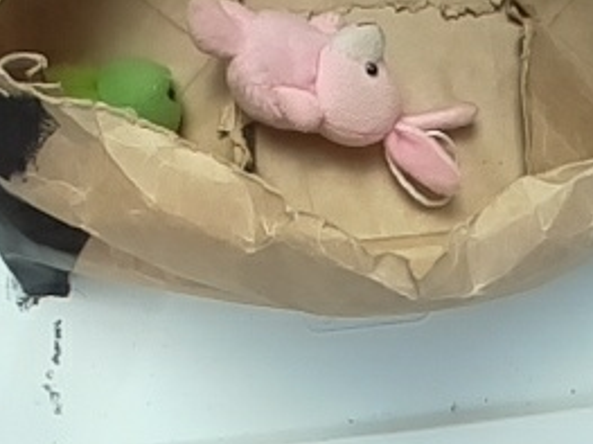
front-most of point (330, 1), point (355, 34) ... Point (355, 34).
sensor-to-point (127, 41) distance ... 0.302 meters.
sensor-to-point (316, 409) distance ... 0.271 meters.
